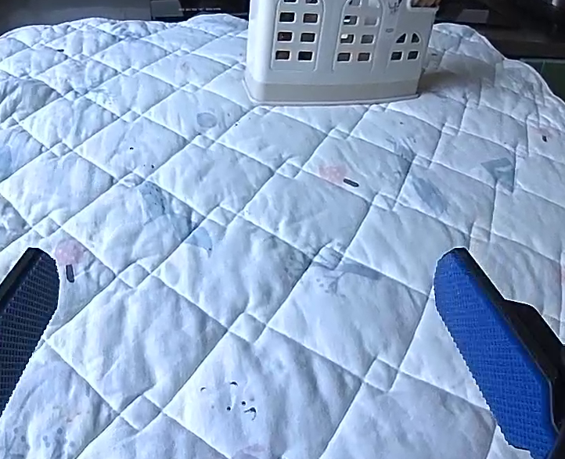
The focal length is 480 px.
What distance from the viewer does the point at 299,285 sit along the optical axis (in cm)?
30.0

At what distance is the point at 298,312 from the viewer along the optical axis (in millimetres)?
284

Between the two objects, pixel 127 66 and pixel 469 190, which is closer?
pixel 469 190

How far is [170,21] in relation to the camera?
680mm

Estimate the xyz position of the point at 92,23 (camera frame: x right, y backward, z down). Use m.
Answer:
(-0.261, -0.579, -0.273)

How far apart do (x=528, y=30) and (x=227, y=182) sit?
0.85m

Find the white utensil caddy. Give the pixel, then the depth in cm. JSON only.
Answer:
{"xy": [341, 34], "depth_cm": 42.7}

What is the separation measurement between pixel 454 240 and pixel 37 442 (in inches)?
11.65

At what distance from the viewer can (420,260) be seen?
0.33 meters

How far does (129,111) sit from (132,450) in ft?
1.06

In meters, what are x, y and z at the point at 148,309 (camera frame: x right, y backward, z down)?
(-0.076, -0.272, 0.049)

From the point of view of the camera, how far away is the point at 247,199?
356mm

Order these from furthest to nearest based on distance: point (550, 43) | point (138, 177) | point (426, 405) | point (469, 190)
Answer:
point (550, 43)
point (469, 190)
point (138, 177)
point (426, 405)

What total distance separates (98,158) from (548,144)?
0.45 meters

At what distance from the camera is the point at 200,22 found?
0.61 m

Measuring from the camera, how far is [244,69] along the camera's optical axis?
521mm

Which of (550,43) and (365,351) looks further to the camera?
(550,43)

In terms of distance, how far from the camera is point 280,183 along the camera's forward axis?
374mm
